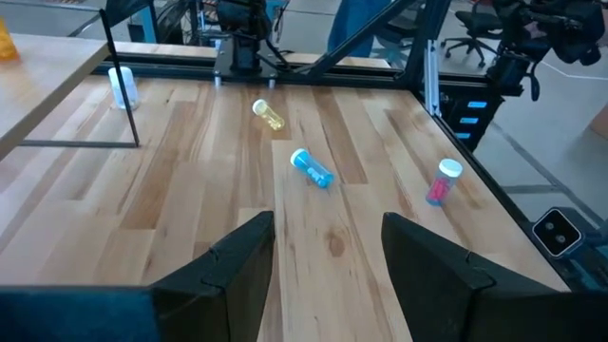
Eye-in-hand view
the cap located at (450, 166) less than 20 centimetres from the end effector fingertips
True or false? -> false
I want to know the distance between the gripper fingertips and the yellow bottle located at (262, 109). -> My estimate: 43.9 centimetres.
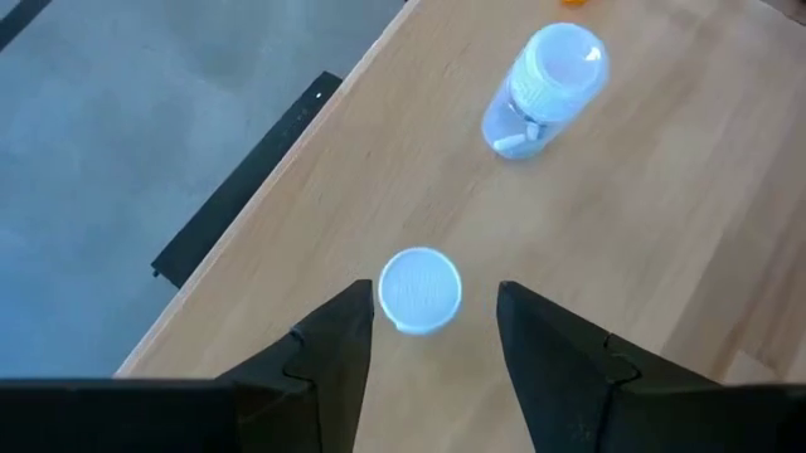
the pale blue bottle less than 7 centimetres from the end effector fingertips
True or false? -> false
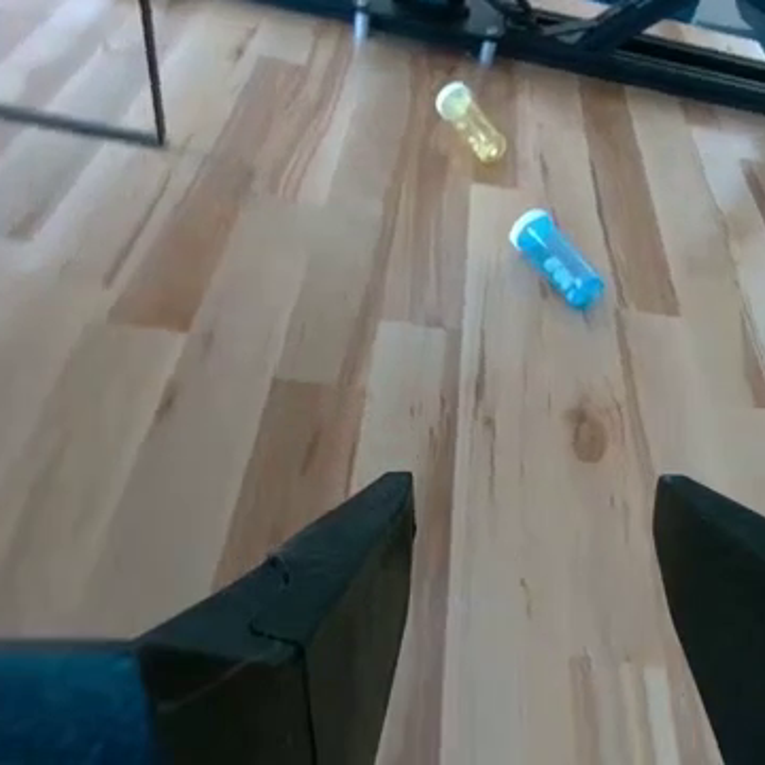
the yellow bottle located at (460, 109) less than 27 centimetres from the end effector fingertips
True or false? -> false
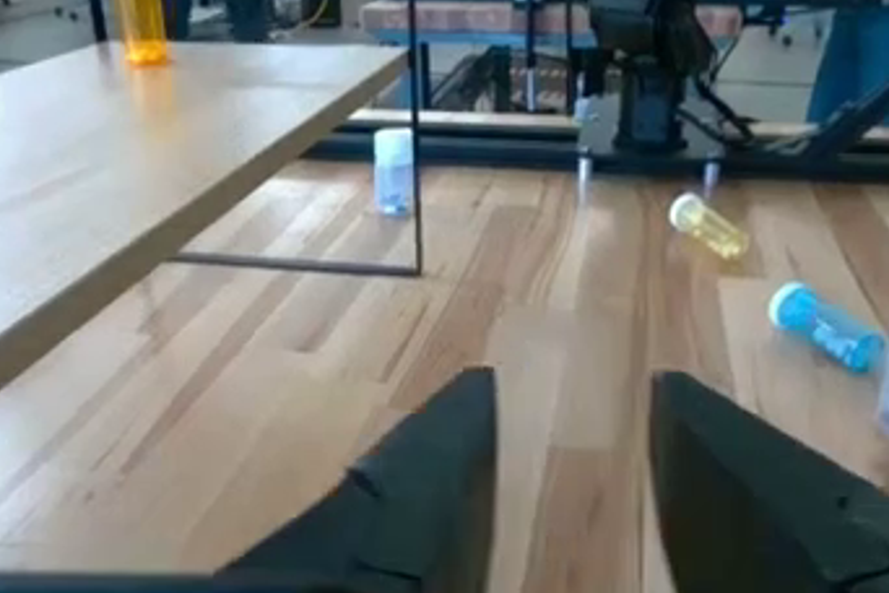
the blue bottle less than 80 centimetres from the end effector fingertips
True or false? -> true
